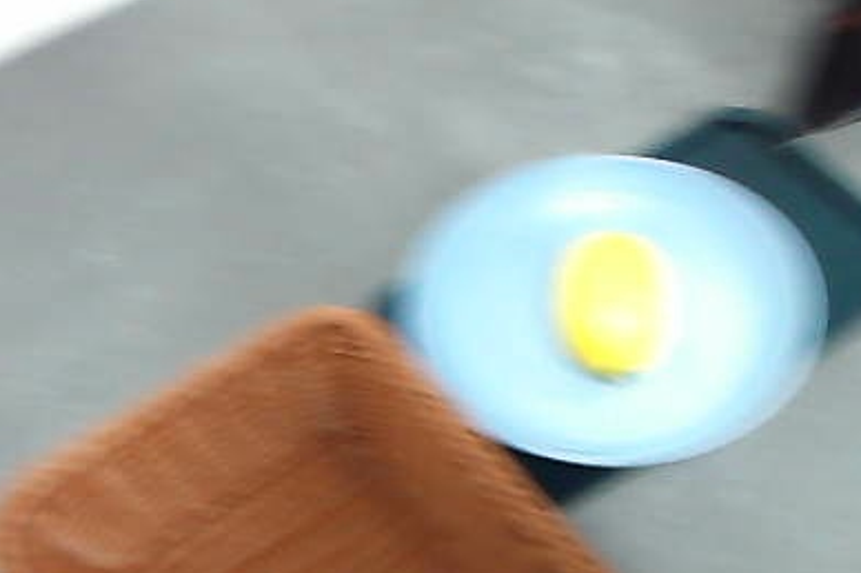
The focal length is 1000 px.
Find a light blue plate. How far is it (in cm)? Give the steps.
Pixel: (478, 283)
Edges: (396, 310), (826, 310)
Size in pixels = 826 - 396 = 430 px
Real size ≈ 23.0 cm
Distance = focal length · real size / size in pixels = 1000 · 23.0 / 430 = 53.5 cm
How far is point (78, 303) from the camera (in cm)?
58.6
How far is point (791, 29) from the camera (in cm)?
65.6
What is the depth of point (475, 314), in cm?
54.2
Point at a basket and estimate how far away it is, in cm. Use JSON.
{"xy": [305, 480], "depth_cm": 49.2}
